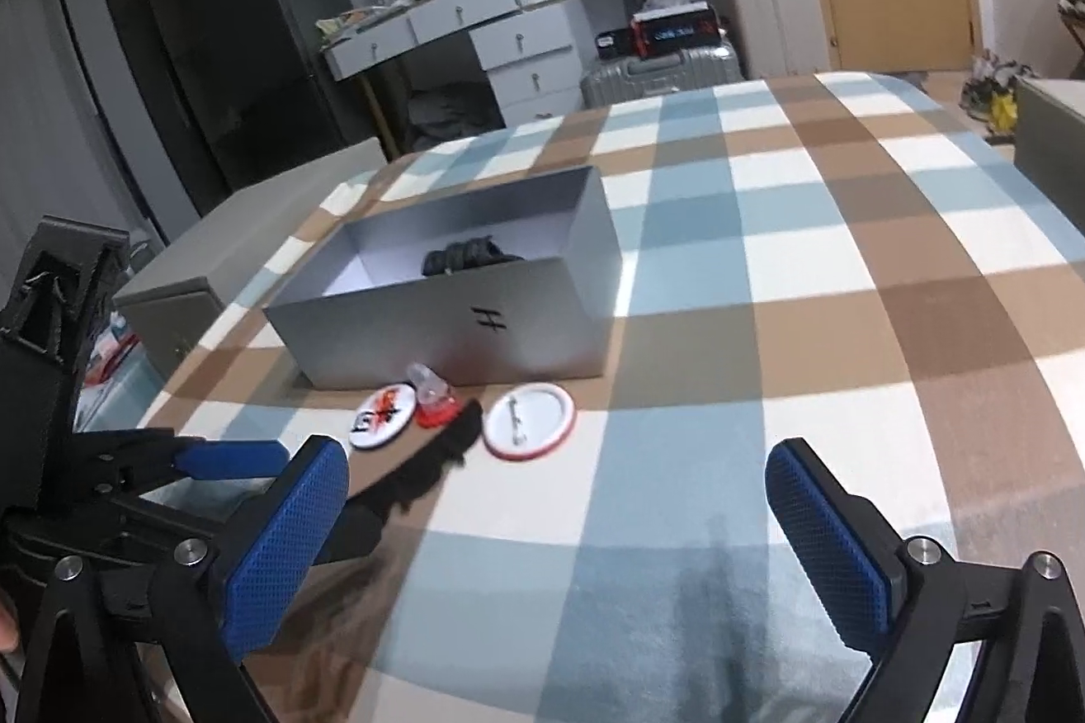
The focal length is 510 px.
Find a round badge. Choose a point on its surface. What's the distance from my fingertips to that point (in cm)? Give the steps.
Where the fingertips would meet: at (564, 435), depth ≈ 12.9 cm
Round badge: at (530, 419), depth ≈ 21.2 cm
Forward = object depth − fingertip depth = 21.2 − 12.9 = 8.3 cm
Right of the fingertips ≈ -1.4 cm
Down from the fingertips ≈ 1.7 cm
Distance = √(forward² + right² + down²) = √(8.3² + (-1.4)² + 1.7²) = 8.6 cm
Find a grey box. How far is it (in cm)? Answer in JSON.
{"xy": [360, 311], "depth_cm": 23.1}
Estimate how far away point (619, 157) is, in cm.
44.6
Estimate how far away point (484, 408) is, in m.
0.230
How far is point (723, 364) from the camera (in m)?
0.208
